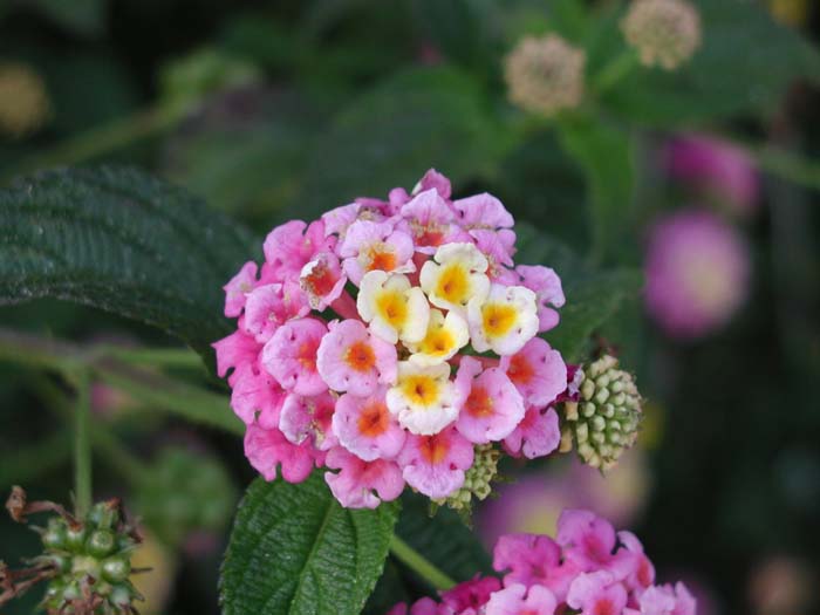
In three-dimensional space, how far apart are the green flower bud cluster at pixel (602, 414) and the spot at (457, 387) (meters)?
Approximately 0.019 meters.
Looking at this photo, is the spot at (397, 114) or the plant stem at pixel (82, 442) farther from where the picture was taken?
The spot at (397, 114).
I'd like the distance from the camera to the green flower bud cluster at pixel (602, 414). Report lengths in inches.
Approximately 7.1 inches.
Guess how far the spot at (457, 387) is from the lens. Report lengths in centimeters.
Approximately 17.1 centimeters.
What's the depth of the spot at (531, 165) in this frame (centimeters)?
Approximately 29.7 centimeters.
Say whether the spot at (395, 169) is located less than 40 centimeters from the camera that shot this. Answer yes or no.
Yes.
